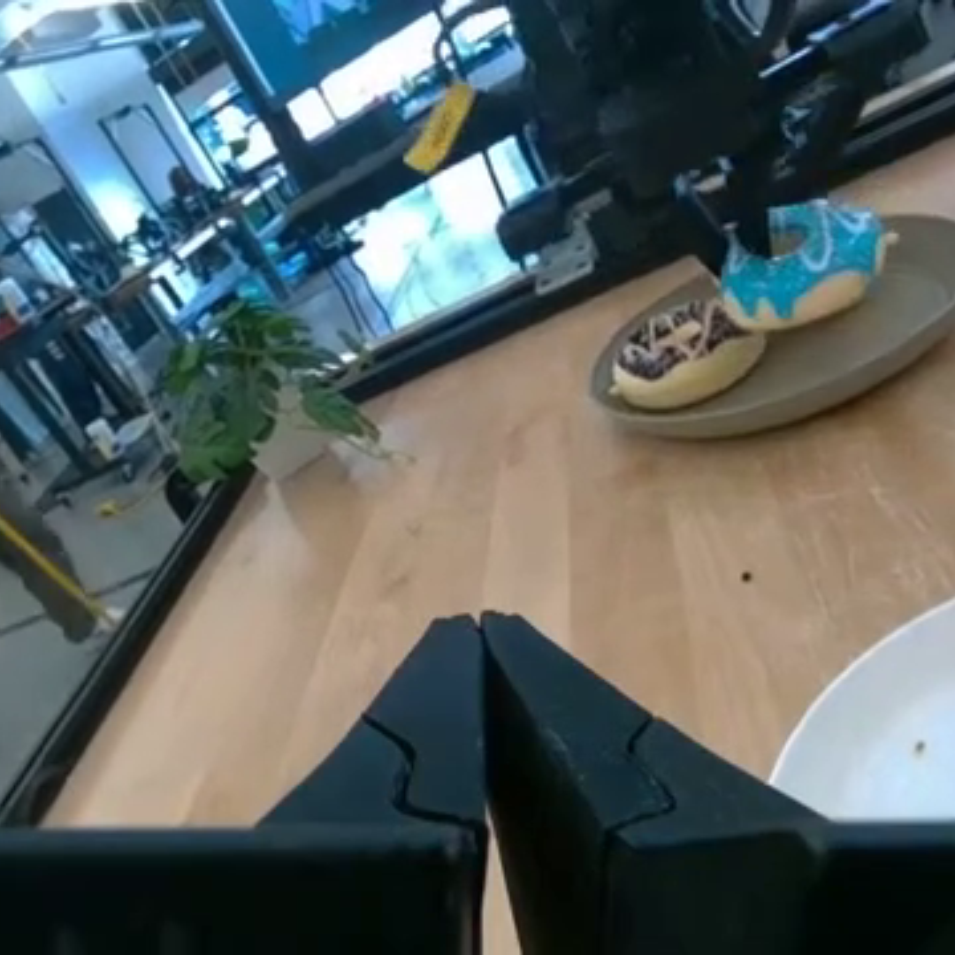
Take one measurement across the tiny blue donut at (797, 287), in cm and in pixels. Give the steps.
Real size ≈ 5.6 cm
Edge pixels: (792, 204), (821, 320)
Size in pixels = √((821 − 792)² + (320 − 204)²) = 120 px
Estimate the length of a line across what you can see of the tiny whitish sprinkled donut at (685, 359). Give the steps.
Real size ≈ 7.0 cm
Edge pixels: (614, 378), (747, 333)
Size in pixels = √((747 − 614)² + (378 − 333)²) = 140 px
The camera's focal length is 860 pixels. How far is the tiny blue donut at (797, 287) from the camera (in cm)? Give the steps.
Depth = focal length × real size ÷ size in pixels = 860 × 5.6 ÷ 120 = 40.1 cm
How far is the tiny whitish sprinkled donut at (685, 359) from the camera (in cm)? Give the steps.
Depth = focal length × real size ÷ size in pixels = 860 × 7.0 ÷ 140 = 43.0 cm
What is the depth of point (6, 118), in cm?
392.0
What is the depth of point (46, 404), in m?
3.67
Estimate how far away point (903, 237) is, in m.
0.44
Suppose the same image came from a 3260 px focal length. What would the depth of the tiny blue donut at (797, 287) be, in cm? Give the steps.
Depth = focal length × real size ÷ size in pixels = 3260 × 5.6 ÷ 120 = 152.1 cm
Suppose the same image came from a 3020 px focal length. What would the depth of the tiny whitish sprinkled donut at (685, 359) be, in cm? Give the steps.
Depth = focal length × real size ÷ size in pixels = 3020 × 7.0 ÷ 140 = 151.0 cm
